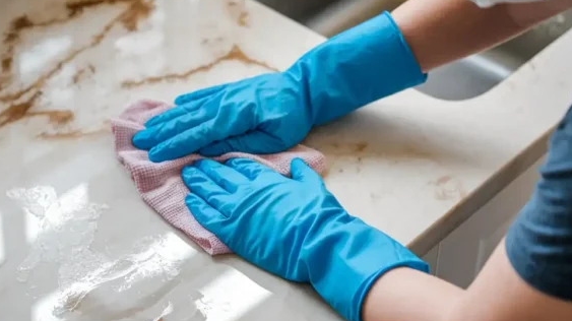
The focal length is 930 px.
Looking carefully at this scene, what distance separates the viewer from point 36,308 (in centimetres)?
86

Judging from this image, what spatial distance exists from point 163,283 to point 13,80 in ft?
1.23

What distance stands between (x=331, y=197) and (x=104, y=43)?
41 centimetres

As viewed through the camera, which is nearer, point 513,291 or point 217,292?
point 513,291

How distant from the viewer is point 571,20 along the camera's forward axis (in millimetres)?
1510

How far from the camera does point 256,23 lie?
1.21m

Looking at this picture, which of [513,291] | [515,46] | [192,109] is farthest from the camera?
[515,46]

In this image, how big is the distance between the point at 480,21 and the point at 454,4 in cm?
4

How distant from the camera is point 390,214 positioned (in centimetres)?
95

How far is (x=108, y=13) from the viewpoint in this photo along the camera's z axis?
121 cm

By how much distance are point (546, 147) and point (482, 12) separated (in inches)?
6.8

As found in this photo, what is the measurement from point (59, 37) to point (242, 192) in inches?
15.0

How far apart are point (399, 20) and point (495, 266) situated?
0.41 meters

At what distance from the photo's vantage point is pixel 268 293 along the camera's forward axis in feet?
2.89

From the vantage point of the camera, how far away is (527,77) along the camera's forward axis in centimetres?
112

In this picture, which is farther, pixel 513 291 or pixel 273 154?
pixel 273 154

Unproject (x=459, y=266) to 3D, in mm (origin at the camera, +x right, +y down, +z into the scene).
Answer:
(210, 128, 1126)

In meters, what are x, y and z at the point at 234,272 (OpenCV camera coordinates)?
(-0.05, 0.11, 0.90)

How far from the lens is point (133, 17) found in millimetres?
1212

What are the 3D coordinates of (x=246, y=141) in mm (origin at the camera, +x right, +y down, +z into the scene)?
(-44, -21, 1027)

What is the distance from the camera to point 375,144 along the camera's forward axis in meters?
1.04

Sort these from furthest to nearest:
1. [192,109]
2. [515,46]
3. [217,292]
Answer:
[515,46]
[192,109]
[217,292]
